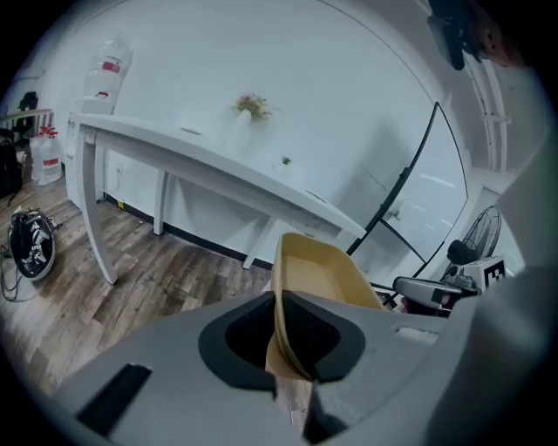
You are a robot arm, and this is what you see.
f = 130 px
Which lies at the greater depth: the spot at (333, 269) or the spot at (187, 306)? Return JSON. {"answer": "spot at (187, 306)"}
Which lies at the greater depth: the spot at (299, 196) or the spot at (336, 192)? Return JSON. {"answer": "spot at (336, 192)"}
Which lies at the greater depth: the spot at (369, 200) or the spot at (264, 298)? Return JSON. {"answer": "spot at (369, 200)"}
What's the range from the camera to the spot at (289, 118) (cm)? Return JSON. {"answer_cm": 63.1}
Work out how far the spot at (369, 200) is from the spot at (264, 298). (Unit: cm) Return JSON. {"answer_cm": 111.1}
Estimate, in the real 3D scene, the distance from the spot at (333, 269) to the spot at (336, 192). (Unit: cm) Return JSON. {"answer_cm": 79.7}
